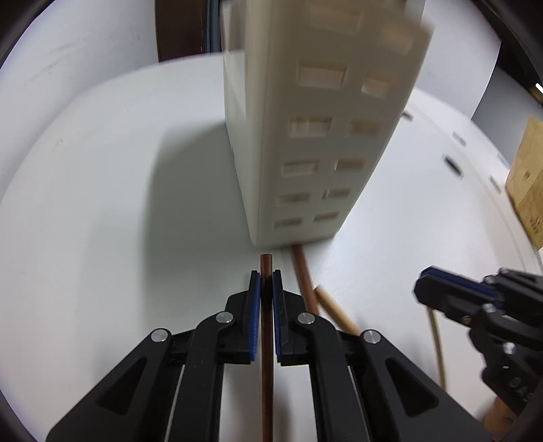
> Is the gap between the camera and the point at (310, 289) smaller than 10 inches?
Yep
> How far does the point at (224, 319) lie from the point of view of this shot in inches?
2.9 inches
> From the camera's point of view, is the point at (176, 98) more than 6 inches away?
Yep
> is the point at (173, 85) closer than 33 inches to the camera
Yep
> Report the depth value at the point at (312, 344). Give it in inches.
2.5 inches
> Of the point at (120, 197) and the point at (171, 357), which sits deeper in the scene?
The point at (120, 197)
